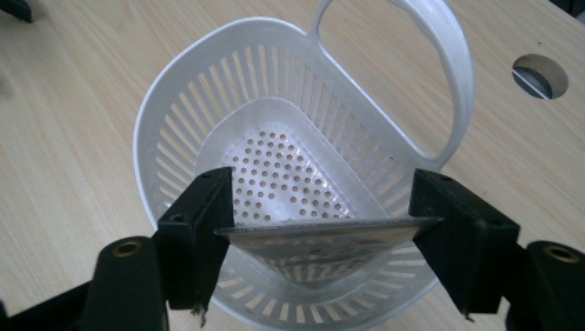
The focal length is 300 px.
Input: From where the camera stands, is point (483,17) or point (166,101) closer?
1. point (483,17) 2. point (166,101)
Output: 2
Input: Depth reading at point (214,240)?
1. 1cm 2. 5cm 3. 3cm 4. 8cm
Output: 4
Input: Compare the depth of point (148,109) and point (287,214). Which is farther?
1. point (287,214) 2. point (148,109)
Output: 1
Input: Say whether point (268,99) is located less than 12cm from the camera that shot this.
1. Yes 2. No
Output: 2
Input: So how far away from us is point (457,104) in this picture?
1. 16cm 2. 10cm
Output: 2
